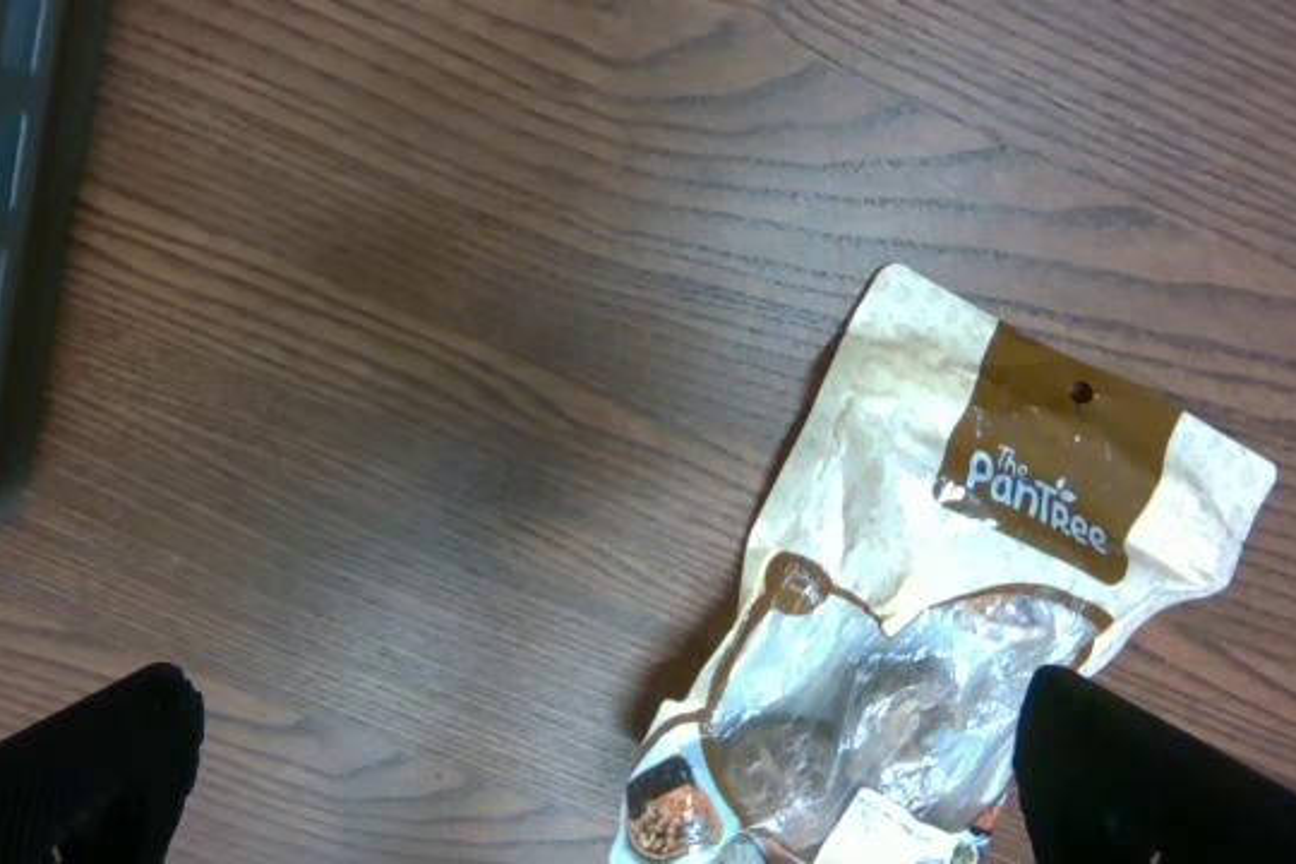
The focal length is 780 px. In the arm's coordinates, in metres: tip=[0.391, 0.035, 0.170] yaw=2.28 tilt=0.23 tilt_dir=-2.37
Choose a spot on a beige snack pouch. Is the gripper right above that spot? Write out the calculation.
Beige snack pouch: pixel (1011, 505)
Where the gripper would land: (603, 420)
Offset right in the image ≈ 0.129 m
Offset up in the image ≈ -0.020 m
Image right, in the arm's axes = (cos(yaw), sin(yaw)) = (cos(2.28), sin(2.28)) = (-0.651, 0.759)
Image up, in the arm's axes = (-sin(yaw), cos(yaw)) = (-0.759, -0.651)
Move = offset right × image right + offset up × image up = 0.129 × (-0.651, 0.759) + (-0.020) × (-0.759, -0.651) = (-0.069, 0.111) m
Goal = tip + move = (0.391, 0.035) + (-0.069, 0.111) = (0.322, 0.146) m
Distance to move = √((-0.069)² + 0.111²) = 0.131 m
Lined up (within 0.02 m)? 0.131 ≥ 0.02, so no
